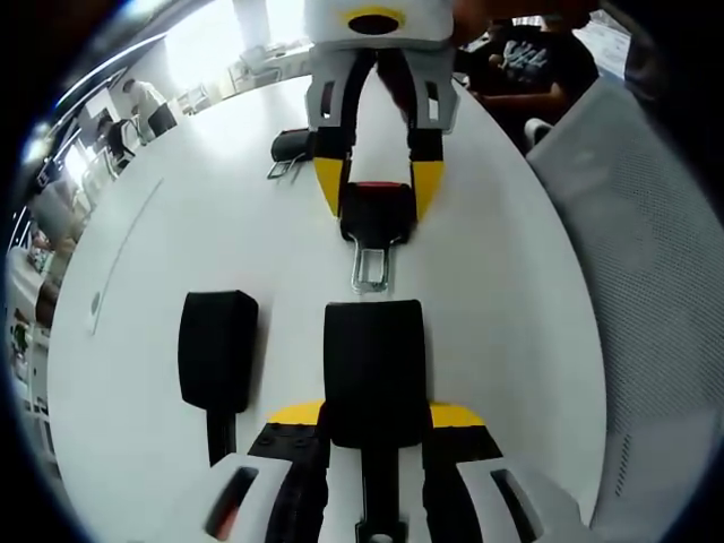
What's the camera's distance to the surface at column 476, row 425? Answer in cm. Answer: approx. 7.3 centimeters
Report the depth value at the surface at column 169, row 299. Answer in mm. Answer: approx. 152 millimeters
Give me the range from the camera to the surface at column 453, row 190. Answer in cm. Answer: approx. 18.5 centimeters
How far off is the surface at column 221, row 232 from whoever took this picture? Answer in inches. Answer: approx. 7.0 inches
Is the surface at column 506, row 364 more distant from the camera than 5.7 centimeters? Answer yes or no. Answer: yes
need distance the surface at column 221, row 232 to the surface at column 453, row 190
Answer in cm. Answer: approx. 20.6 centimeters
